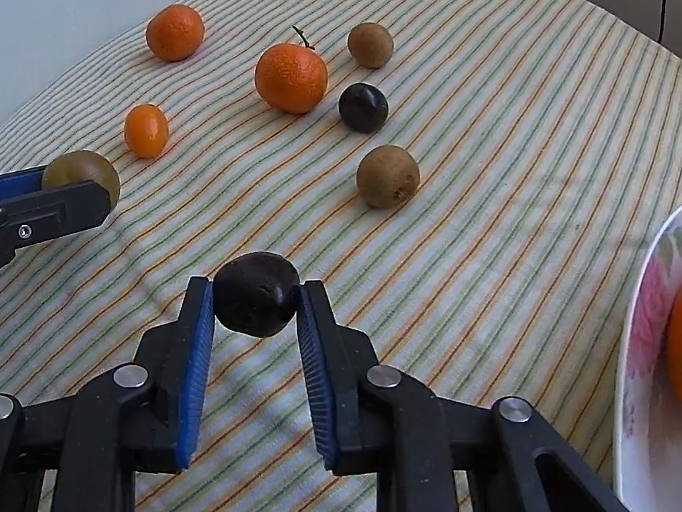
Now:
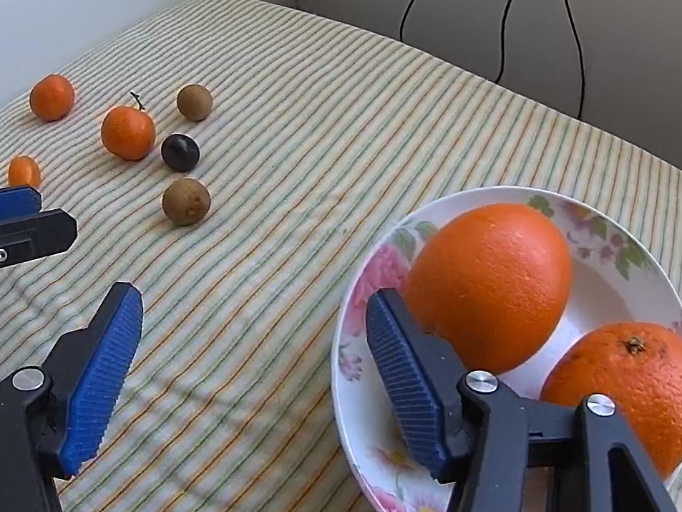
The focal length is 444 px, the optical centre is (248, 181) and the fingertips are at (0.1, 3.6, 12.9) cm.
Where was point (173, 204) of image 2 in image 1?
[379, 181]
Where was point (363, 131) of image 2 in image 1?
[572, 100]
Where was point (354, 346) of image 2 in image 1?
[632, 391]
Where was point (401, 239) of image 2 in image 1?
[664, 249]
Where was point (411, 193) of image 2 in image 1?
[635, 183]
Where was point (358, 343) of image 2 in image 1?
[635, 387]
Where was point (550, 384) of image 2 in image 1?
out of view
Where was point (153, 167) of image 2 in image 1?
[326, 125]
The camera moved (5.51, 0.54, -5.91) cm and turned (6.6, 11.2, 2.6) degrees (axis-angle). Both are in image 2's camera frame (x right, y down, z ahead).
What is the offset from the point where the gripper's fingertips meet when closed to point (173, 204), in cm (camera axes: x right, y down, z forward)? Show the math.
Match in image 1: (379, 181)
Lens distortion: small
Corrected for the turn = (379, 181) rotated by (-6.6, -11.2, -2.6) degrees = (290, 228)
Shift in x = 290 − 173 = 117 px
Pixels from centre = 290 − 248 = 42 px
Depth = (focal length × move right − pixels from centre × move ahead) / shift = (444 × 5.51 − 42 × (-5.91)) / 117 = (2446.44 − (-248.22)) / 117 = 2694.66 / 117 = 23.0 cm
Right of the camera = (x − centre x) × depth / focal length = (173 − 248) × 23.0 / 444 = -3.9 cm
Down from the camera = (y − centre y) × depth / focal length = (204 − 181) × 23.0 / 444 = 1.2 cm
Offset = (right, down, depth) − fingertips = (-3.9, 1.2, 23.0) − (0.1, 3.6, 12.9) = (-4.0, -2.4, 10.1) cm
If I closed now, would that point be between the fingertips? no
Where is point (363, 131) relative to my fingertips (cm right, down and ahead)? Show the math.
Match in image 1: (572, 100)
Lens distortion: too large to triangulate
Depth ≈ 27.3 cm
Right of the camera ≈ 7.2 cm
Down from the camera ≈ -3.2 cm
Offset = (right, down, depth) − fingertips = (7.2, -3.2, 27.3) − (0.1, 3.6, 12.9) = (7.1, -6.8, 14.4) cm
If I closed now, would that point be between the fingertips? no
